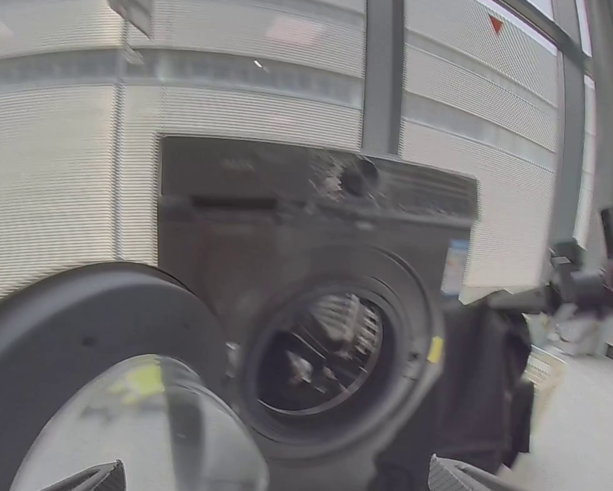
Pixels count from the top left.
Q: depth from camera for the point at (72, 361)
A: roughly 17.3 centimeters
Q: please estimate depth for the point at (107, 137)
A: roughly 87.9 centimeters
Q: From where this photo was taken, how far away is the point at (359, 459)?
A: roughly 61.4 centimeters
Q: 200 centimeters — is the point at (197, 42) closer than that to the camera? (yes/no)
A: yes
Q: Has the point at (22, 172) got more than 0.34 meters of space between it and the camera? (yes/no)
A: yes
